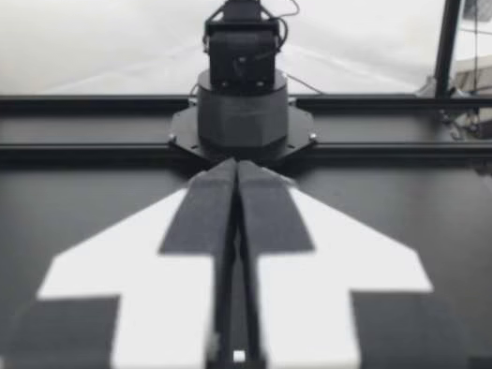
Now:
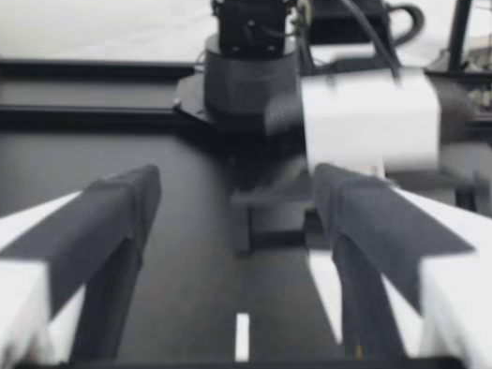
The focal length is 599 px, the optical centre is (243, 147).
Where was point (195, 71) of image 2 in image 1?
[189, 104]
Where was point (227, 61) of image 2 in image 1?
[218, 97]
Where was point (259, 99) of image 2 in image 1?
[250, 133]
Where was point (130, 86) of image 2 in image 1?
[126, 121]
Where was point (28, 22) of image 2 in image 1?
[25, 59]
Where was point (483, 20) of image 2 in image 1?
[467, 43]
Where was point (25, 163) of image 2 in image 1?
[25, 202]
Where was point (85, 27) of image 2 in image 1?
[81, 62]
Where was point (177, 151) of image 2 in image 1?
[172, 186]
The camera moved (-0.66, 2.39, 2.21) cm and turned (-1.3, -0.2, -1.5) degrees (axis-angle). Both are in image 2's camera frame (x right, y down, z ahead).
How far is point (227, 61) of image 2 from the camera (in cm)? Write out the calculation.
Match in image 1: (218, 97)
Lens distortion: small
Without the rotation = (218, 97) rotated by (1.3, 0.2, 1.5) degrees = (222, 83)
Shift in y = 83 − 61 = 22 px
Pixels from centre = 83 − 147 = -64 px
Depth = (focal length × move down − pixels from centre × move ahead) / shift = (599 × 2.39 − (-64) × 2.21) / 22 = (1431.61 − (-141.44)) / 22 = 1573.05 / 22 = 71.5 cm
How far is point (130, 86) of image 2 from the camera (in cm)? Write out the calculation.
Match in image 1: (126, 121)
Lens distortion: small
Without the rotation = (126, 121) rotated by (1.3, 0.2, 1.5) degrees = (129, 104)
Shift in y = 104 − 86 = 18 px
Pixels from centre = 104 − 147 = -43 px
Depth = (focal length × move down − pixels from centre × move ahead) / shift = (599 × 2.39 − (-43) × 2.21) / 18 = (1431.61 − (-95.03)) / 18 = 1526.64 / 18 = 84.8 cm
